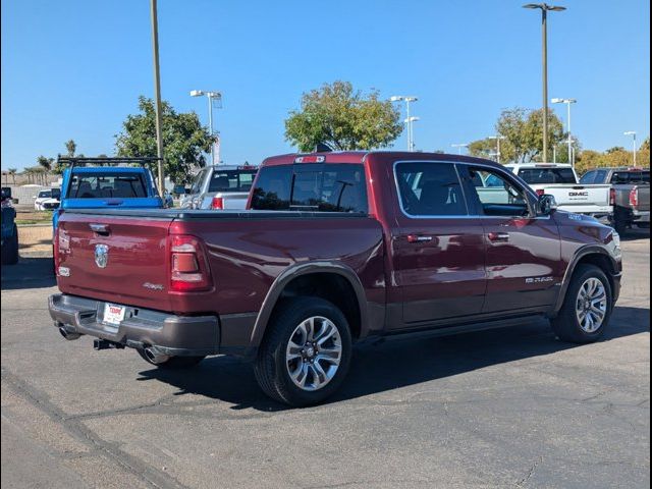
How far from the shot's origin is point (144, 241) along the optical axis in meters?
5.33

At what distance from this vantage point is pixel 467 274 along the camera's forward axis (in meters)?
6.76

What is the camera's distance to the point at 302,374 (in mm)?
5730

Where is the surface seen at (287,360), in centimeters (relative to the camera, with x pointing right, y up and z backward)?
(-29, -87, -564)

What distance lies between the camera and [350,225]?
6.01 meters

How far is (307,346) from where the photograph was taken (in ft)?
19.0

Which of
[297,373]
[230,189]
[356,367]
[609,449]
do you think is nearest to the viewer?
[609,449]

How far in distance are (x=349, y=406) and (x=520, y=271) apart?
7.84 ft

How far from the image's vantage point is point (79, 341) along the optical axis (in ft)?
26.9

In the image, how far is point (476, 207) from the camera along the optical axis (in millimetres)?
7016

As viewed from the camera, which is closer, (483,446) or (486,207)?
(483,446)

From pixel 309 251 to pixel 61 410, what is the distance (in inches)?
86.8

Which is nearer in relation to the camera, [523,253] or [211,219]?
[211,219]

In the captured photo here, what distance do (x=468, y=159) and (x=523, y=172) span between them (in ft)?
45.6

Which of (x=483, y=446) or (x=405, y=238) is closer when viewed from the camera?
(x=483, y=446)

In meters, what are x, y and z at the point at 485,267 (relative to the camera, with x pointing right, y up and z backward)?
(1.46, -0.21, -6.92)

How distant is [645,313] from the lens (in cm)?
991

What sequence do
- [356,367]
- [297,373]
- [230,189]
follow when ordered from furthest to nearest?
[230,189] → [356,367] → [297,373]

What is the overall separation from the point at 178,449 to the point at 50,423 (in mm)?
1107

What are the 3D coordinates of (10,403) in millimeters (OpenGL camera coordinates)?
(-2404, -1216, -5746)

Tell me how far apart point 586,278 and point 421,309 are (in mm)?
2395

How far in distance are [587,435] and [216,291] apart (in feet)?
8.87

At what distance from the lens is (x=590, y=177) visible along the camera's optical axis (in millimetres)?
25172
